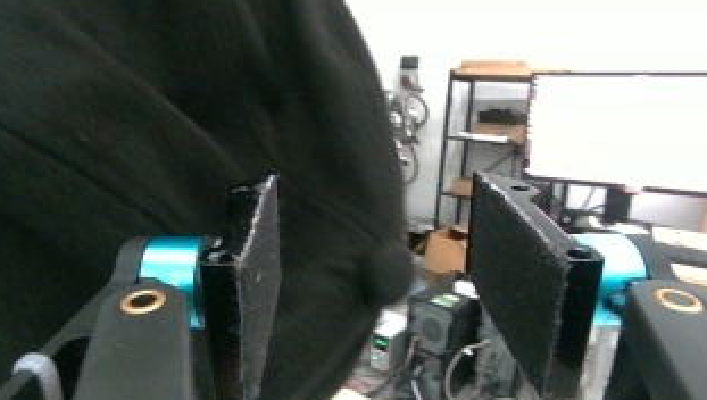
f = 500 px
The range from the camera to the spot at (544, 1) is 9.5ft.
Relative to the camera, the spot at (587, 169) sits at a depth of 5.4ft.
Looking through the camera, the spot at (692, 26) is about 8.4ft away.
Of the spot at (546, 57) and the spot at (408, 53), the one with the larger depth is the spot at (408, 53).
